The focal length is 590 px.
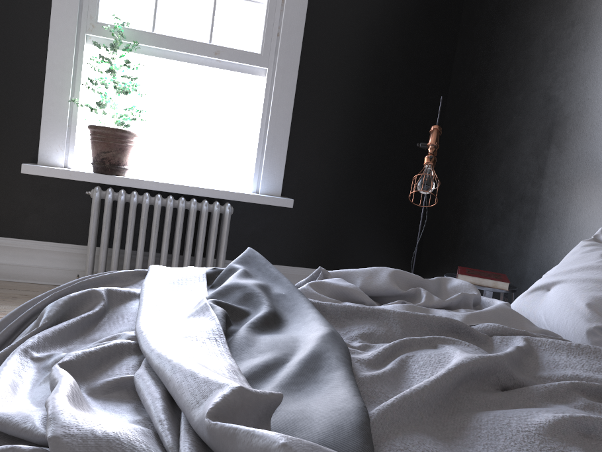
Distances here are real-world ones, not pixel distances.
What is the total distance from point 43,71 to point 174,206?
1378mm

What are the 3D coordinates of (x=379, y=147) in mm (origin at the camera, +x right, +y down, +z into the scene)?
(676, -672, 5079)

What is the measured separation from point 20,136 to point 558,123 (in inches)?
149

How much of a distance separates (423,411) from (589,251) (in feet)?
5.43

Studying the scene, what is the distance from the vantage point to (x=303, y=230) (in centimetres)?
501

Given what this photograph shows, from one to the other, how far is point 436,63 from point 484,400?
4.21m

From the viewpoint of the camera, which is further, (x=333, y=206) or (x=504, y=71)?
(x=333, y=206)

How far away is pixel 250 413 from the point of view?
0.92m

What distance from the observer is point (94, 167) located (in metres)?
4.32

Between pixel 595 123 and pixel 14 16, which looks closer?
pixel 595 123

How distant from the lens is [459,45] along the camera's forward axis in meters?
5.09

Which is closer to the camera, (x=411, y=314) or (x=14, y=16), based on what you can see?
(x=411, y=314)

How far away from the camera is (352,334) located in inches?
69.8

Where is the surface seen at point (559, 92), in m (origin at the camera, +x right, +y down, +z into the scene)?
(1.64, -0.84, 3.73)

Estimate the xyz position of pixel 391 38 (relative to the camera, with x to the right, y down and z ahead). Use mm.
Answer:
(766, -1576, 4986)

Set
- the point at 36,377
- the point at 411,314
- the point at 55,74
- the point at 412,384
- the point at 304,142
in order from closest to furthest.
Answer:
the point at 36,377
the point at 412,384
the point at 411,314
the point at 55,74
the point at 304,142

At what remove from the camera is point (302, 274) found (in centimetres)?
503

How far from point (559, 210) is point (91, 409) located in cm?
325

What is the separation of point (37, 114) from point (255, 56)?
5.58 feet

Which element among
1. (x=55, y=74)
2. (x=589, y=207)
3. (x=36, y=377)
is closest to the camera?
(x=36, y=377)

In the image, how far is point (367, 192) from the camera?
5104mm

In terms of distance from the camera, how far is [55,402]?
2.89ft

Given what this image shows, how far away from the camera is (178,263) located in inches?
188
